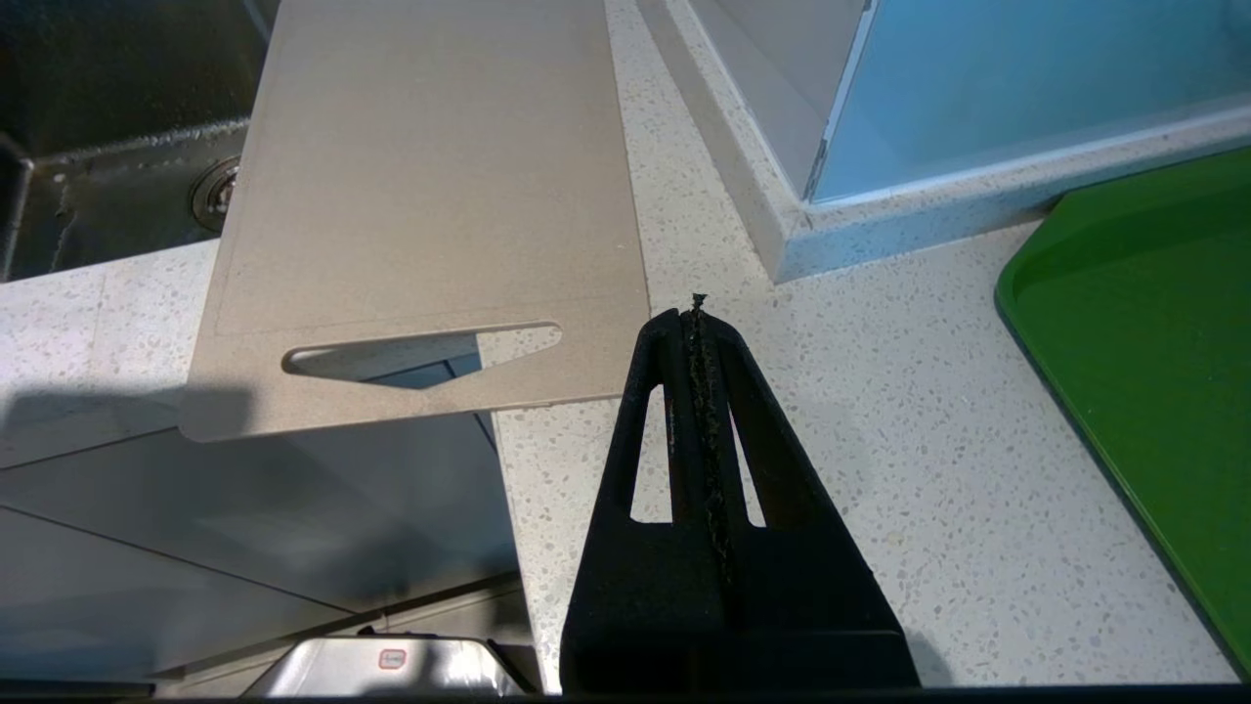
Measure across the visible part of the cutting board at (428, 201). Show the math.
Real span ≈ 26.0 cm
Opposite edges: (225, 223), (629, 180)
Span in the image = √((629 - 225)² + (223 - 180)²) = 406 px
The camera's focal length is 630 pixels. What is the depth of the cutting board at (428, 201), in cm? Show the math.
Depth = focal length × real span / span in the image = 630 × 26.0 / 406 = 40.3 cm
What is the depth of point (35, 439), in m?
0.35
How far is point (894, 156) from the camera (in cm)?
32.6
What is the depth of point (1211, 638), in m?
0.28
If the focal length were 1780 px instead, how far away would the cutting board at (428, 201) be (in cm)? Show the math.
Depth = focal length × real span / span in the image = 1780 × 26.0 / 406 = 114.0 cm
